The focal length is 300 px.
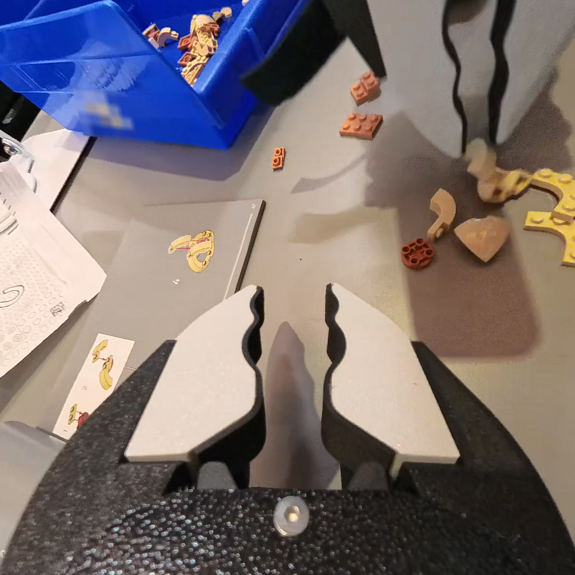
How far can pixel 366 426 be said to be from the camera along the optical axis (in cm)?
6.4

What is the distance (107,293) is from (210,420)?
0.209 m

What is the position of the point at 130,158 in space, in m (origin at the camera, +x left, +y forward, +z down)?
(0.156, 0.312, -0.126)

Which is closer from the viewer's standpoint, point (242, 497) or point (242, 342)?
point (242, 497)

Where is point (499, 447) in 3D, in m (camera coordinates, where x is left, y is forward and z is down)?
(-0.046, 0.060, 0.034)

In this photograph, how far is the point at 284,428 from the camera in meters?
0.143

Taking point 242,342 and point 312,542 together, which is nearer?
point 312,542

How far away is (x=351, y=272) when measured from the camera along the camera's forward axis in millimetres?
165

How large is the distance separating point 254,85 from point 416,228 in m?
0.109

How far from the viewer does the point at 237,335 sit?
0.094 m

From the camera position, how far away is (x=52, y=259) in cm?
27.4

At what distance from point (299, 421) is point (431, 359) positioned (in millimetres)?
81

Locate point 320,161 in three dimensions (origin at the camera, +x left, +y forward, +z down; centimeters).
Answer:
(-2.3, 20.9, -8.4)

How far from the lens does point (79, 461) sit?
5.9 centimetres

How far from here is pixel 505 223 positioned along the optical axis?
13.6 centimetres

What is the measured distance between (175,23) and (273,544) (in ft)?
1.701

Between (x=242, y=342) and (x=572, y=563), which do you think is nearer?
(x=572, y=563)

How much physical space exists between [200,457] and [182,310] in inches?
5.84

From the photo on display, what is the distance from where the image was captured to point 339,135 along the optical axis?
212 millimetres

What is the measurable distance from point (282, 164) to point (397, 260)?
114mm

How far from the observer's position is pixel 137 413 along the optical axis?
0.225ft
